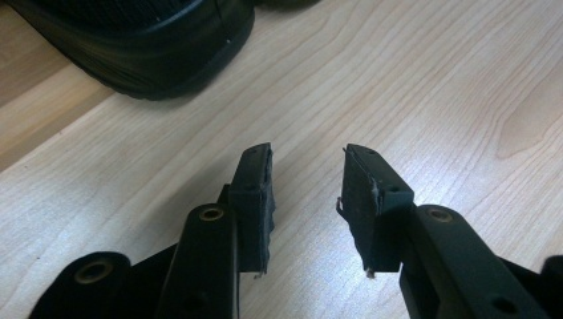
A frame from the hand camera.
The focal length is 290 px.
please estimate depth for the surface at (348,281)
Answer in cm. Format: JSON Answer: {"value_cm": 13.9}
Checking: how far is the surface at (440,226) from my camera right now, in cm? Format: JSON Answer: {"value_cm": 6.5}
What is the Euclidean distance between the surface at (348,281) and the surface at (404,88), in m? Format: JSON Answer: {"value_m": 0.113}
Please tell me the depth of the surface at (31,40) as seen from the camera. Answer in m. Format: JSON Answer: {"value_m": 0.150}
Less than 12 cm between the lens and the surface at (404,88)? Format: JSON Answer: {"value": false}
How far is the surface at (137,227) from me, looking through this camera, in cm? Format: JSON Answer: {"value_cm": 13.6}
